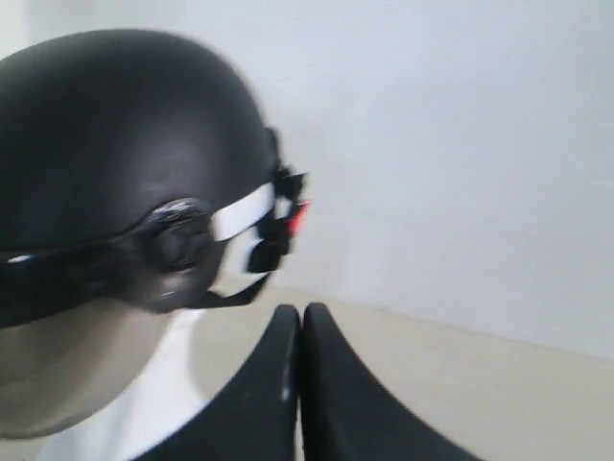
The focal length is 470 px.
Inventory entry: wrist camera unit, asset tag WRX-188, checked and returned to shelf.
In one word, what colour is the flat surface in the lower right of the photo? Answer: Beige
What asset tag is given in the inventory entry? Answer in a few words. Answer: WRX-188
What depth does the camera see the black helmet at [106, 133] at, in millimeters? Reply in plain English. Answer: About 227 millimeters from the camera.
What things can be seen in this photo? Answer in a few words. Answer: Black rounded object with straps, dark pointed gripper part, pale wall, beige surface
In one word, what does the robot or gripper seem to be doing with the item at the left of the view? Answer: Unclear
